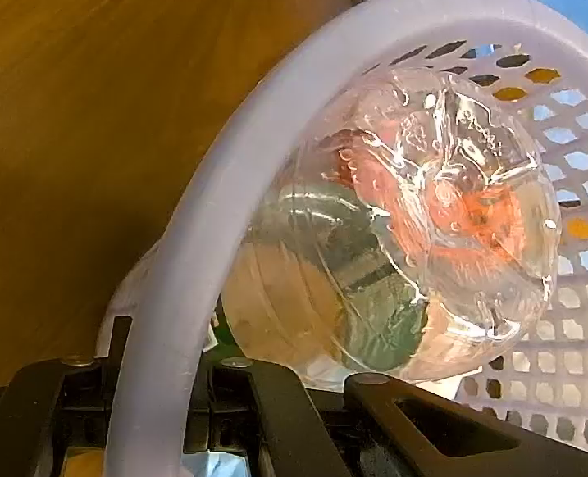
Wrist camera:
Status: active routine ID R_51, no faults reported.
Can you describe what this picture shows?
A clear plastic bottle, seen from its base end, lies in a pale lavender basket with holes in its sides, with dark gripper parts along the bottom edge and a brown wooden-looking surface outside.
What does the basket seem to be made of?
It seems to be made of plastic.
From where this photo was taken, how far away is the spot at (276, 56)?
~42.2 cm
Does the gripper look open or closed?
It looks open.
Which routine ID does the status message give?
The status message gives routine ID R_51.
The lavender basket at (357, 39) closer than the spot at (50, 449)? (Y/N)
N
